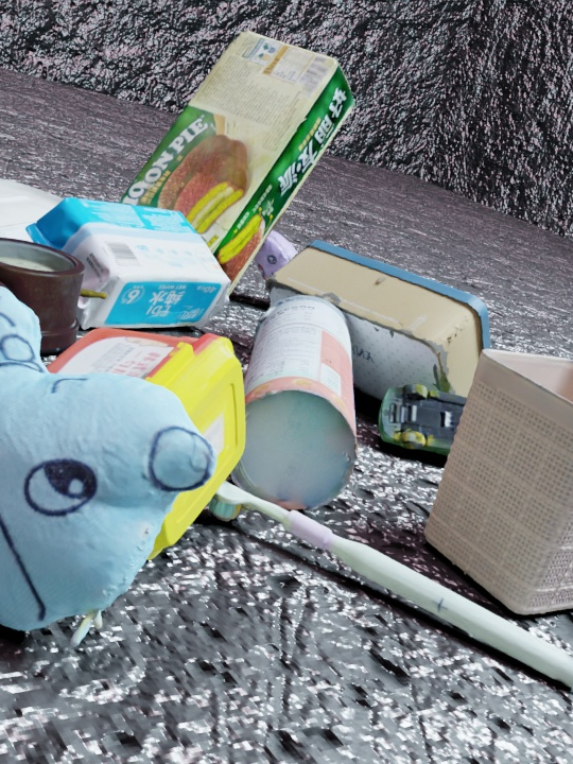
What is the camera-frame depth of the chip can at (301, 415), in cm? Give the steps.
Edges: (312, 296), (286, 508)
Physical size parallel to the image plane ≈ 13.0 cm
Size in the image = √((312 - 286)² + (508 - 296)²) = 214 px
Focal length ≈ 970 px
Distance from the camera = focal length · physical size / size in the image = 970 · 13.0 / 214 = 58.9 cm
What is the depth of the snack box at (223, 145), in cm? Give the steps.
Edges: (336, 60), (206, 244)
Physical size parallel to the image plane ≈ 20.0 cm
Size in the image = √((336 - 206)² + (244 - 60)²) = 225 px
Distance from the camera = focal length · physical size / size in the image = 970 · 20.0 / 225 = 86.2 cm
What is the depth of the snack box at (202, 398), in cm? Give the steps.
Edges: (90, 330), (193, 522)
Physical size parallel to the image plane ≈ 9.7 cm
Size in the image = √((193 - 90)² + (522 - 330)²) = 218 px
Distance from the camera = focal length · physical size / size in the image = 970 · 9.7 / 218 = 43.2 cm
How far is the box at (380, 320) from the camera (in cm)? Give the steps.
Edges: (269, 272), (485, 347)
Physical size parallel to the image plane ≈ 17.0 cm
Size in the image = √((485 - 269)² + (347 - 272)²) = 229 px
Distance from the camera = focal length · physical size / size in the image = 970 · 17.0 / 229 = 72.0 cm
